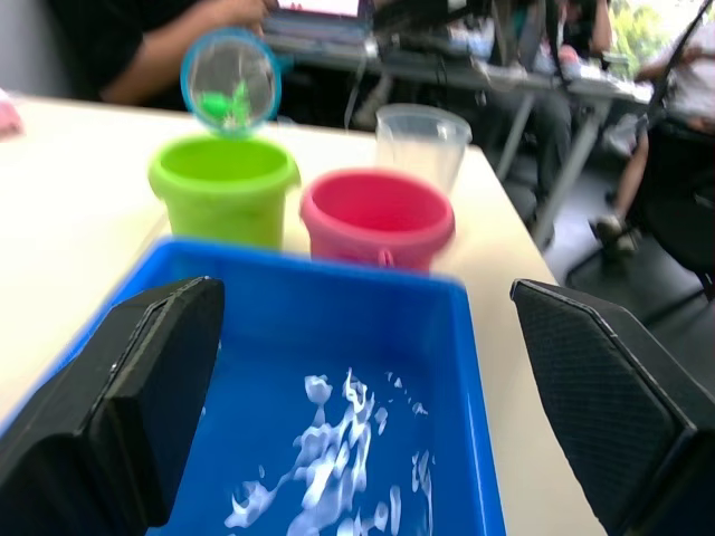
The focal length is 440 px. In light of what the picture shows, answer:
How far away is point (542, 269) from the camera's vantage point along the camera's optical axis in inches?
16.55

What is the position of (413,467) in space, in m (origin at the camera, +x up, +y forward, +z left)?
(-0.101, 0.222, -0.029)

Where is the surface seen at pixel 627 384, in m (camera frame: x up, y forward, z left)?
(-0.016, 0.061, -0.038)

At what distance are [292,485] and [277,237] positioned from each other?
0.19m

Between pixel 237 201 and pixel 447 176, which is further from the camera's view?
pixel 447 176

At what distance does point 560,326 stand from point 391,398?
0.19m

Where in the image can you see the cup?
(420, 144)

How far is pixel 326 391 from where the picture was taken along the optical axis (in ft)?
0.84

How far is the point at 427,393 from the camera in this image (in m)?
0.26

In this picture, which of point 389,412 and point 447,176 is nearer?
point 389,412

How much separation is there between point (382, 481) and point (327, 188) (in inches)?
8.12

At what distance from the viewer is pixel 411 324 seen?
0.863ft

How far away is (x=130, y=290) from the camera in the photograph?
22.2 centimetres

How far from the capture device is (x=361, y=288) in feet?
0.84

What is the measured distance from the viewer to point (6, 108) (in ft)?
1.67

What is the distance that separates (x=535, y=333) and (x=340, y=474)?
0.16 meters

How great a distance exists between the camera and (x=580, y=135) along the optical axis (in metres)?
1.13

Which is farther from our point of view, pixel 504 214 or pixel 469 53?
pixel 469 53
